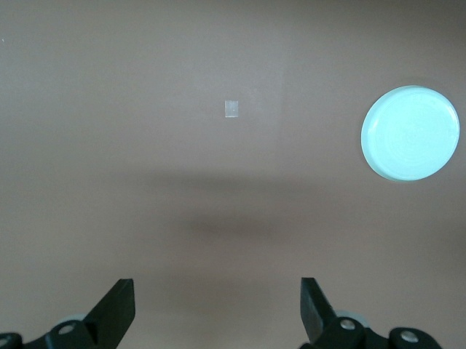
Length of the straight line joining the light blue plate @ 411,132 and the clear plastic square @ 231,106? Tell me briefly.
Somewhere around 13.1 in.
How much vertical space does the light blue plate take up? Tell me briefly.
I'd say 0.6 in.
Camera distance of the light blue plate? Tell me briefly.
The light blue plate sits about 20.2 in away.
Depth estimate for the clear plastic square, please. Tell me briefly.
About 20.5 in.
